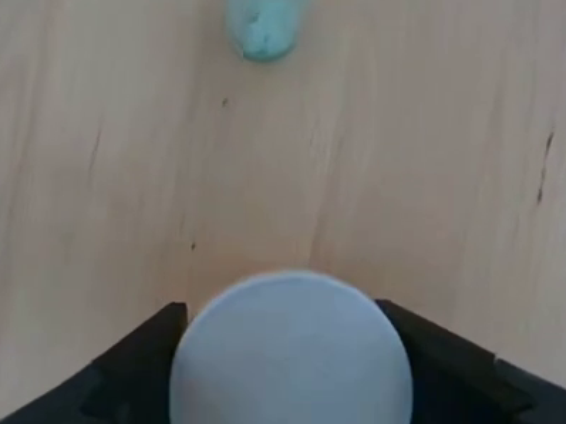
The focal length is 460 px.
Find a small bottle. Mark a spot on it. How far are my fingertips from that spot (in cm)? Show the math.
Where the fingertips would meet: at (285, 322), depth ≈ 10.9 cm
Small bottle: at (263, 13), depth ≈ 14.0 cm
Ahead = object depth − fingertip depth = 14.0 − 10.9 = 3.1 cm
Right of the fingertips ≈ -0.4 cm
Down from the fingertips ≈ -8.9 cm
Distance = √(ahead² + right² + down²) = √(3.1² + (-0.4)² + (-8.9)²) = 9.4 cm
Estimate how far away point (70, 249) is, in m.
0.149
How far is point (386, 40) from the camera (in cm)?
14.2
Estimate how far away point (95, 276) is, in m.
0.149
